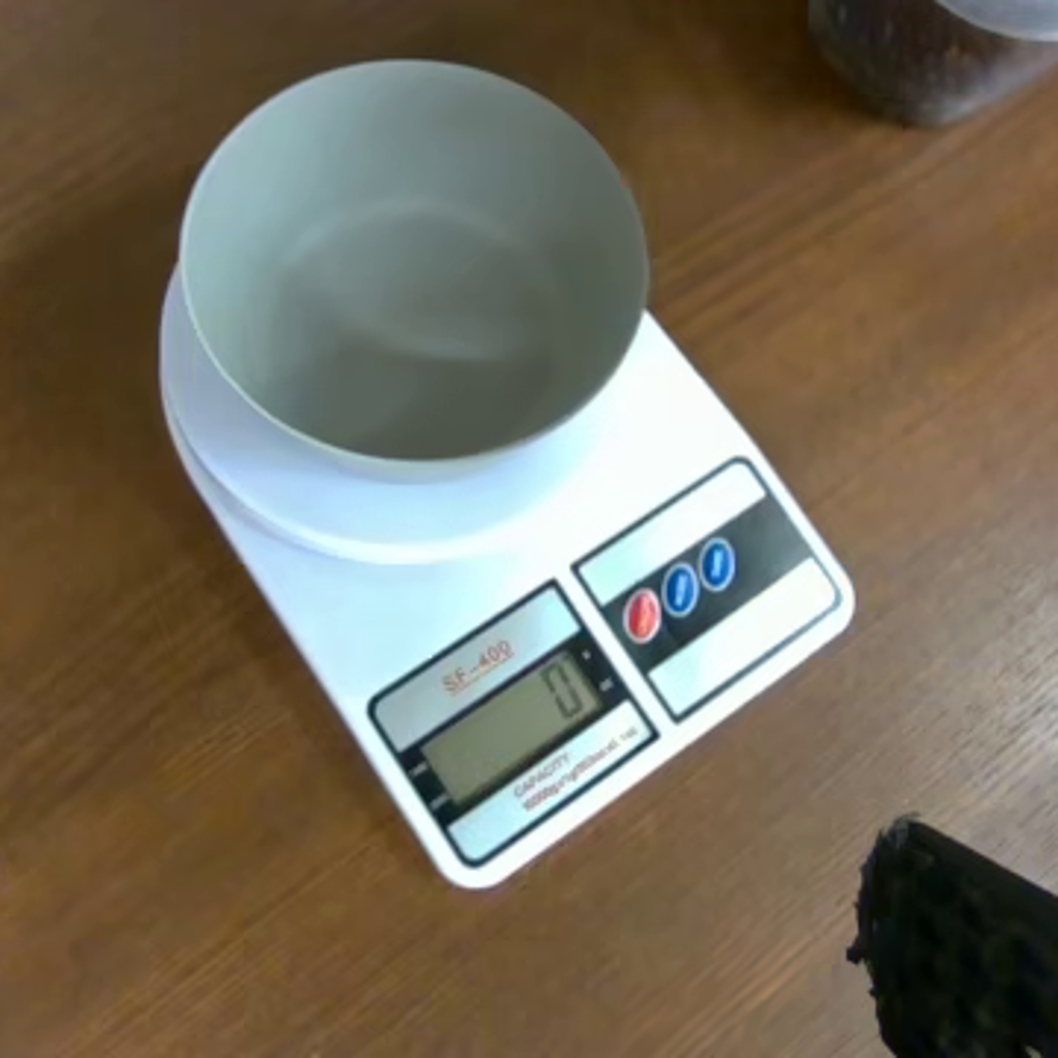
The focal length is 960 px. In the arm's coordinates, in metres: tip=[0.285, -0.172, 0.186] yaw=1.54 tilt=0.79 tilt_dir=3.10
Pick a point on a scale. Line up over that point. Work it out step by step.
Scale: at (345, 603)
Spot straight below the gripper: (420, 867)
Offset right in the picture: about -0.022 m
Offset up in the picture: about 0.072 m
Picture right, in the arm's axes = (cos(yaw), sin(yaw)) = (cos(1.54), sin(1.54)) = (0.031, 1.000)
Picture up, in the arm's axes = (-sin(yaw), cos(yaw)) = (-1.000, 0.031)
Move = offset right * picture right + offset up * picture up = -0.022 * (0.031, 1.000) + 0.072 * (-1.000, 0.031) = (-0.073, -0.020) m
New position = tip + move = (0.285, -0.172) + (-0.073, -0.020) = (0.212, -0.192) m
Distance to move = sqrt((-0.073)^2 + (-0.020)^2) = 0.076 m
Already lined up (within 0.02 m)? 0.076 >= 0.02, so no
